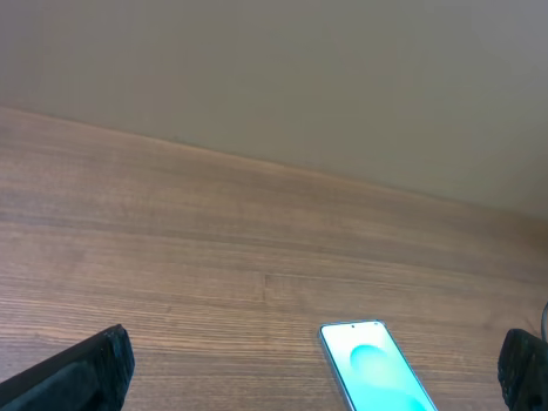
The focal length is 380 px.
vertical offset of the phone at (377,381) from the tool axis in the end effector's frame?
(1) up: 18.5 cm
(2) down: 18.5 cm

2

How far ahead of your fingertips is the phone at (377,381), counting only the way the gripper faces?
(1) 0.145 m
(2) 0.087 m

1

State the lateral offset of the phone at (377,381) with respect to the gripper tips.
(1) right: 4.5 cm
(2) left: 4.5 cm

1

